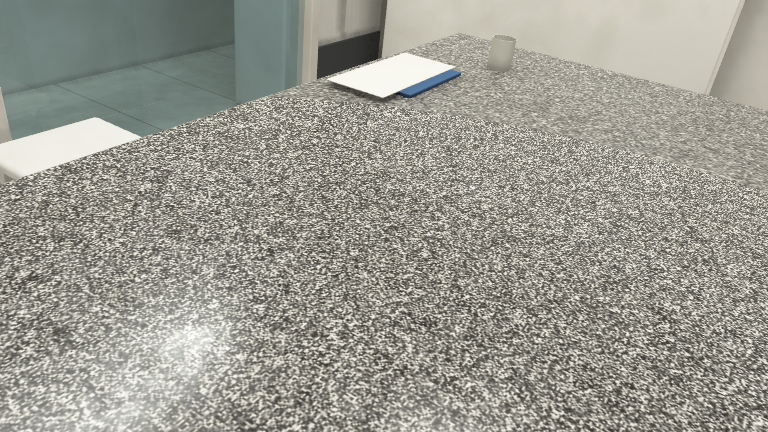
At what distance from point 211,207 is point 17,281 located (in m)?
0.291

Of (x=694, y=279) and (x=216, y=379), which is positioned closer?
(x=216, y=379)

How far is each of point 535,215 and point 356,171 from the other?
332 mm

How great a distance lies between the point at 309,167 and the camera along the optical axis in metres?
1.129

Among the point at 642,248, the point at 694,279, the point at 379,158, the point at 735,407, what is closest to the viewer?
the point at 735,407

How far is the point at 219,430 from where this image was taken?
1.992ft

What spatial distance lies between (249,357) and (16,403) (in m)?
0.231

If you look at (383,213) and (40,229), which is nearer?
(40,229)

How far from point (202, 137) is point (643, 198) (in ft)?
2.805

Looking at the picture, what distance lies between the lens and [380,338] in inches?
29.45

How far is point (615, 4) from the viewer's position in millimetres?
2943

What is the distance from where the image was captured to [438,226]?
994mm

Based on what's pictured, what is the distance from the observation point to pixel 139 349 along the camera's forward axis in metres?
0.690

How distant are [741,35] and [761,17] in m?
0.112

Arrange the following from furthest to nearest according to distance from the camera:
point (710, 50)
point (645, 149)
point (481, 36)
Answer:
point (481, 36)
point (710, 50)
point (645, 149)

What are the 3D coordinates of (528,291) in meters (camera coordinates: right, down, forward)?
(0.204, 0.107, 0.865)

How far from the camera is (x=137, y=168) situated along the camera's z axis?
3.466ft

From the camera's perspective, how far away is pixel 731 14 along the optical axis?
2.702 metres

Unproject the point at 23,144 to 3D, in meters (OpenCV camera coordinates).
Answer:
(-0.927, -0.184, 1.575)

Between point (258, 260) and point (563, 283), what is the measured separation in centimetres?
44.0

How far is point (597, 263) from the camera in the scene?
3.108 ft

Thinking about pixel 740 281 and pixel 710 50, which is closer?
pixel 740 281

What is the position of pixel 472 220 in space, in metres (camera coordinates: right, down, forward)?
(0.148, 0.008, 1.022)
